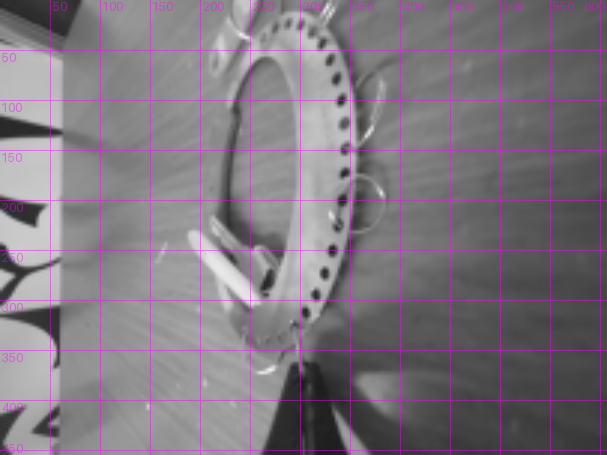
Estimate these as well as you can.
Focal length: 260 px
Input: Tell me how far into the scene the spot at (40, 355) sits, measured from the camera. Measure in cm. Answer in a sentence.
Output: It's about 48.6 centimeters away.
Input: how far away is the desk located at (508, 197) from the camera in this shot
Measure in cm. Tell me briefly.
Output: Depth: 6.4 centimeters.
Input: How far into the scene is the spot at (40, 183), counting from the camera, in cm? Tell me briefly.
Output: 49.3 centimeters or so.
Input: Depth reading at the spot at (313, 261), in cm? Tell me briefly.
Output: 9.4 centimeters, roughly.
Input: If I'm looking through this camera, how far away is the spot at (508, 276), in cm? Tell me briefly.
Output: Depth: 6.3 centimeters.
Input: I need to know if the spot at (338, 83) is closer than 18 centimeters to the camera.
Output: yes
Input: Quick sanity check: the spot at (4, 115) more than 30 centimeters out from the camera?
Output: yes
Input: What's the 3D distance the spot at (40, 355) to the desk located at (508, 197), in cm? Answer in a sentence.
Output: That's roughly 73.8 centimeters.
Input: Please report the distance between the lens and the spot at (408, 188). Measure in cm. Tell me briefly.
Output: Around 7.9 centimeters.
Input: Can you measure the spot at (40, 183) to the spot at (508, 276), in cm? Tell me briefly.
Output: Just about 71.2 centimeters.
